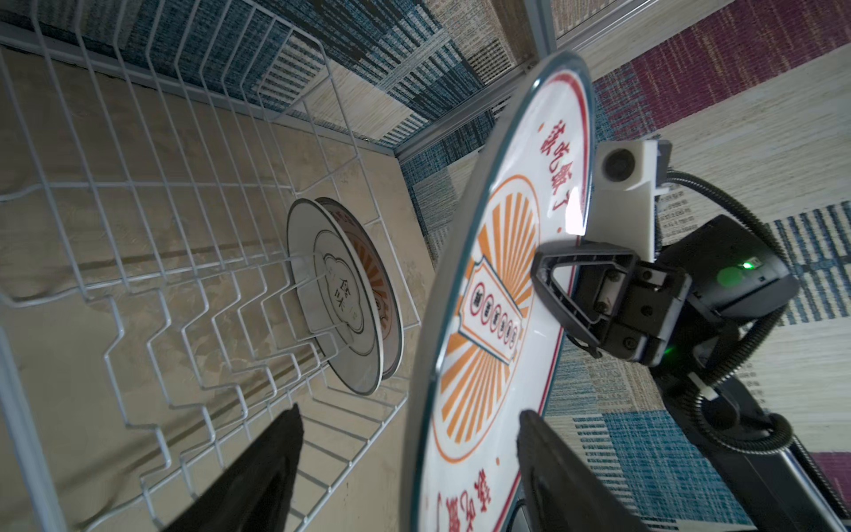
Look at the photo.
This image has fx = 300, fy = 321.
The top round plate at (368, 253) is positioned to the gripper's left.
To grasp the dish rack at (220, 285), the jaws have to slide left.
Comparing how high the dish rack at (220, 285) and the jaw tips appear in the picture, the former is higher.
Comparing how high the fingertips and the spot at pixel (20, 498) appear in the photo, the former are higher.
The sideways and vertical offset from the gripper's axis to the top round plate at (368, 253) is 3.2 cm left and 2.4 cm down.
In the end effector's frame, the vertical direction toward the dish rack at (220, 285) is down.
